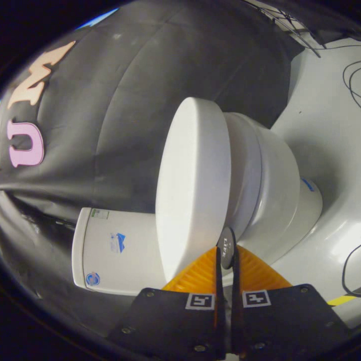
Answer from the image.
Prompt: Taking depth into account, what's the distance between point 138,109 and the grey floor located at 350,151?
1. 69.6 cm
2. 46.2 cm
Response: 1.

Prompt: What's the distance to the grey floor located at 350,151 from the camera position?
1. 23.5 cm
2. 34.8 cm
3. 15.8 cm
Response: 1.

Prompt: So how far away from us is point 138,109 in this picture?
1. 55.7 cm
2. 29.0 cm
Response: 1.

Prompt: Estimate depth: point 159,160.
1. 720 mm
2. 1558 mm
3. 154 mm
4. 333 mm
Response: 1.

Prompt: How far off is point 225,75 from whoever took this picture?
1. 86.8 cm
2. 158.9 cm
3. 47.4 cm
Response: 3.

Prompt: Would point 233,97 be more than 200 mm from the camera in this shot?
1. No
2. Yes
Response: 2.

